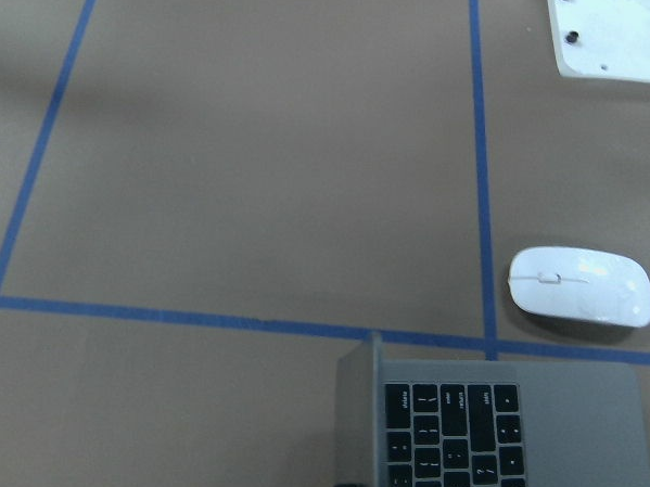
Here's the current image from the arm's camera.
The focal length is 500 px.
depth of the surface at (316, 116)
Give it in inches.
18.6 in, roughly.

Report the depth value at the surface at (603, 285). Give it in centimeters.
Its depth is about 39.9 cm.

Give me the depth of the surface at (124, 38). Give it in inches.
The surface at (124, 38) sits about 19.8 in away.

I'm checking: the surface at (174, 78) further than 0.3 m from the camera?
Yes.

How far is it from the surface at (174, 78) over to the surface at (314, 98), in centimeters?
Just about 13.5 cm.

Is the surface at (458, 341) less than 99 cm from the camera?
Yes.

